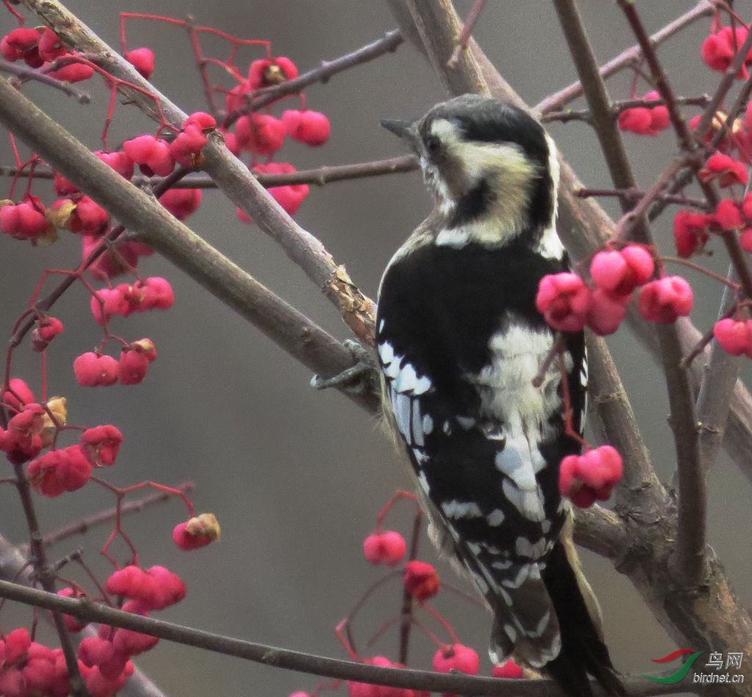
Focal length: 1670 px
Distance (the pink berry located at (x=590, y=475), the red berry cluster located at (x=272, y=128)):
16.9 cm
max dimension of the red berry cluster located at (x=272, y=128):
4.4 cm
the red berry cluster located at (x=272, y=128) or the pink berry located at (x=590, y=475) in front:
the pink berry
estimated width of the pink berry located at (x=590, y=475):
1.4 cm
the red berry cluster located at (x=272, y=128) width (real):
2.9 cm
